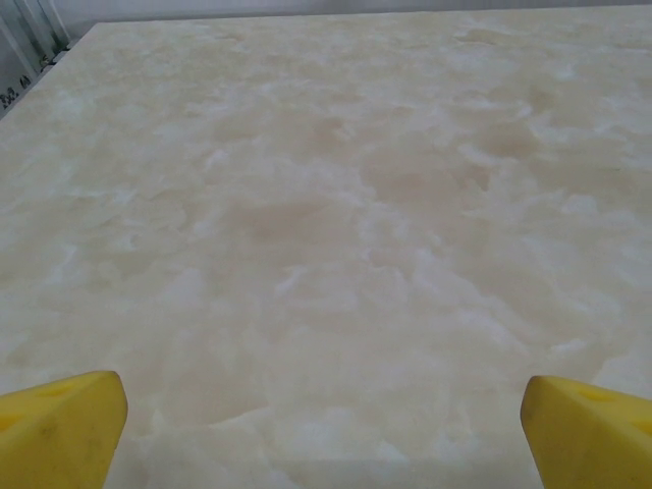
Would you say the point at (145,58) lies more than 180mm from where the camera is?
yes
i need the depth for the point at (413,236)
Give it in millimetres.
roughly 199mm
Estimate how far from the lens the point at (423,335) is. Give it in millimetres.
roughly 165mm
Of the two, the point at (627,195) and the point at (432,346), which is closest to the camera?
the point at (432,346)
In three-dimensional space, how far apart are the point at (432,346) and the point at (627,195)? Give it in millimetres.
roughly 143mm
